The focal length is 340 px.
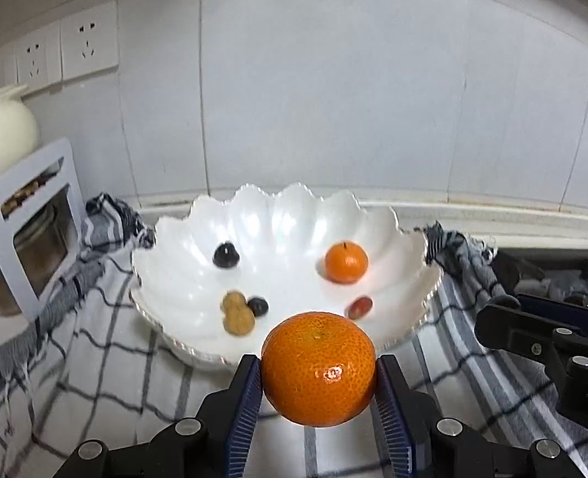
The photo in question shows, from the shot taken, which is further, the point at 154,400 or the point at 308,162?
the point at 308,162

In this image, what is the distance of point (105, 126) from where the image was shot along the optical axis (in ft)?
1.265

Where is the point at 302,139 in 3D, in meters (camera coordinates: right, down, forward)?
(0.010, -0.126, 0.420)

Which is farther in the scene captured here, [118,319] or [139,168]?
[139,168]

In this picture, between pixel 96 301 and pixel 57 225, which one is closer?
pixel 96 301

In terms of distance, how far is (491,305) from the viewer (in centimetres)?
13.3

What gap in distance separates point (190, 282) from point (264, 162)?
0.184 metres

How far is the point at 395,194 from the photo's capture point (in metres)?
0.464

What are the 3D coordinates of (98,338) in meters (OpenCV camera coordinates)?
(-0.198, 0.093, 0.291)

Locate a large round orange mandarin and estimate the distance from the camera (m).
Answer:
(318, 368), 0.103 m

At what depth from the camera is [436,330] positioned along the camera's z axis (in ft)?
1.008

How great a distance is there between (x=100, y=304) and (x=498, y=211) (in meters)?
0.561

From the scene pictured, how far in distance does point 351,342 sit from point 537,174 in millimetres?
527

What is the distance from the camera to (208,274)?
36.3cm

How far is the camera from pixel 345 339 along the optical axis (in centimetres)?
11.1

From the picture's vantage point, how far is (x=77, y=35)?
12.25 inches

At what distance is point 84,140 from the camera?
1.282 feet

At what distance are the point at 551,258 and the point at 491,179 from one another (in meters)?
0.164
